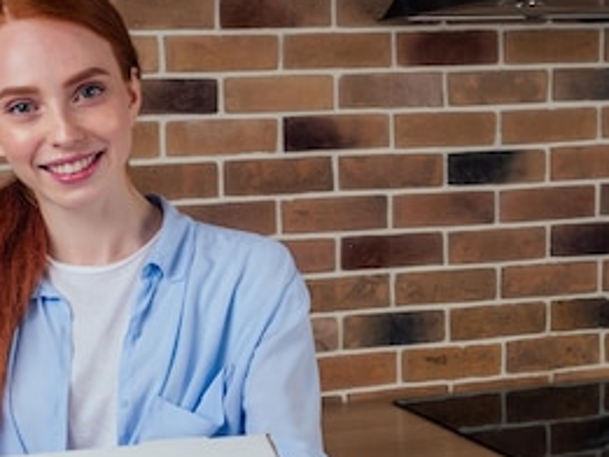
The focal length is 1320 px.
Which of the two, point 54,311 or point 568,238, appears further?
point 568,238

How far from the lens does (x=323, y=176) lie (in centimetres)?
239

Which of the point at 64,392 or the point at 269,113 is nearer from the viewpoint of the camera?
the point at 64,392

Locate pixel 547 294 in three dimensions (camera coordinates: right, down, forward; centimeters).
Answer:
(47, 13, 256)

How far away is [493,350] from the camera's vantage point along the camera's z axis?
8.31 ft

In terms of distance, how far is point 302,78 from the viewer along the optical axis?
236 cm

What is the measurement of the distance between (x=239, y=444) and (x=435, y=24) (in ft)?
4.68

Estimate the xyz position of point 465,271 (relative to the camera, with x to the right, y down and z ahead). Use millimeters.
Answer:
(303, 82, 2503)

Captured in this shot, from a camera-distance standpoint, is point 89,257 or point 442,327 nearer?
point 89,257

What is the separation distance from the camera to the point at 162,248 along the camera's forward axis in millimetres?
1377

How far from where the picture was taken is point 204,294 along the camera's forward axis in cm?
136

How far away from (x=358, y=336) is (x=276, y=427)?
1.13m

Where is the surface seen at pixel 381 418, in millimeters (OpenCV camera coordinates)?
(134, 332, 2294)

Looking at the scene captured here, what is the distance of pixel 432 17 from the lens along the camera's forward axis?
2.39m

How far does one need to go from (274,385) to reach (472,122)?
127 centimetres

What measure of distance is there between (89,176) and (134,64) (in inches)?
5.7

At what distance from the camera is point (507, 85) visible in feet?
8.21

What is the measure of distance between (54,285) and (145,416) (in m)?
0.18

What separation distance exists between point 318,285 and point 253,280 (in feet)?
3.37

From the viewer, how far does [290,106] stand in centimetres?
236

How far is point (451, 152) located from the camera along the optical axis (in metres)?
2.47
